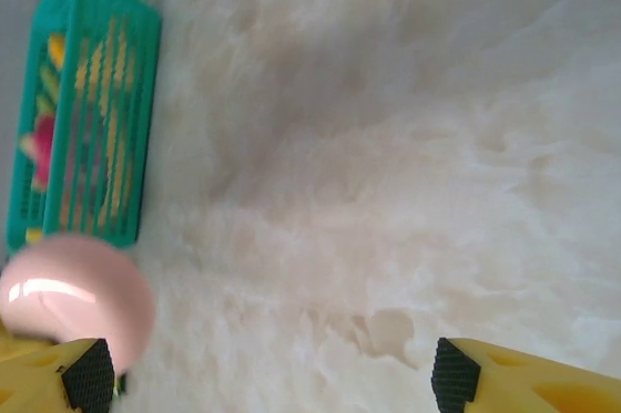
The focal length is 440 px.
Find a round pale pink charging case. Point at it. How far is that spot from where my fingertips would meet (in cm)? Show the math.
Where the fingertips would meet: at (274, 360), depth ≈ 9.3 cm
Round pale pink charging case: at (70, 288), depth ≈ 12.5 cm
Forward = object depth - fingertip depth = 12.5 - 9.3 = 3.2 cm
Right of the fingertips ≈ -5.9 cm
Down from the fingertips ≈ -0.9 cm
Distance = √(forward² + right² + down²) = √(3.2² + (-5.9)² + (-0.9)²) = 6.8 cm
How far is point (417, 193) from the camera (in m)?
0.22
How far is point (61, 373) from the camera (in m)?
0.07
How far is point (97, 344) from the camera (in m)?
0.09
